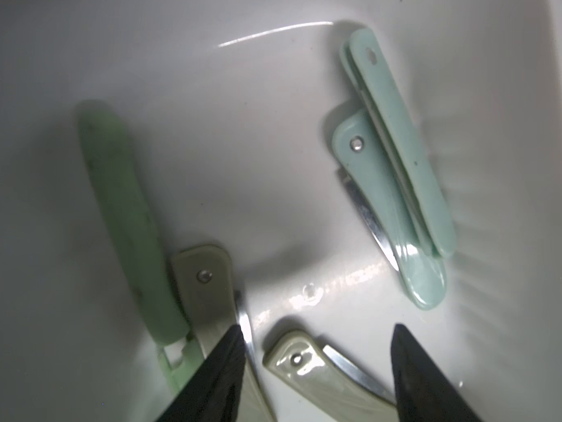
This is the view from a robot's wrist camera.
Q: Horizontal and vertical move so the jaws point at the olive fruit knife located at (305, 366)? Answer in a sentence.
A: Jog 0.5 cm left and 4.3 cm down.
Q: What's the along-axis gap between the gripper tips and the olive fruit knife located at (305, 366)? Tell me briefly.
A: About 1.7 cm, forward only.
